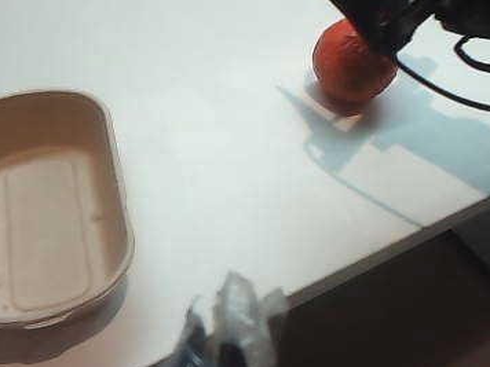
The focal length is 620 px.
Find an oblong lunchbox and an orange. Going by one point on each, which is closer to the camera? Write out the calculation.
Oblong lunchbox: pixel (32, 216), depth: about 45.8 cm
Orange: pixel (353, 68), depth: about 52.7 cm
Compare the depths: 45.8 < 52.7
Closer: oblong lunchbox
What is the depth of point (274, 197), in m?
0.488
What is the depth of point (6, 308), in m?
0.405
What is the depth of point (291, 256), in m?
0.452
